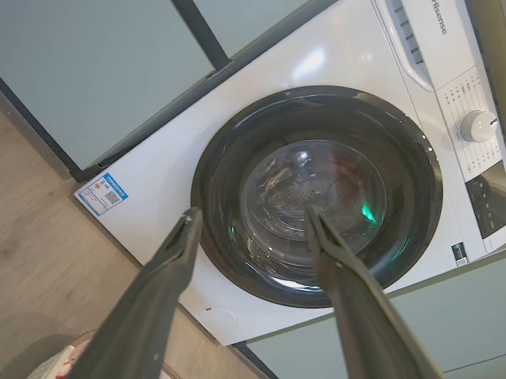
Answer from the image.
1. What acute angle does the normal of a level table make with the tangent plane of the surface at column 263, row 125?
4 degrees
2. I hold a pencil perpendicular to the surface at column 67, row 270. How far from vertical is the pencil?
0 degrees
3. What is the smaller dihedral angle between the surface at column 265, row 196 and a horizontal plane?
84 degrees
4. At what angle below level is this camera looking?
19 degrees
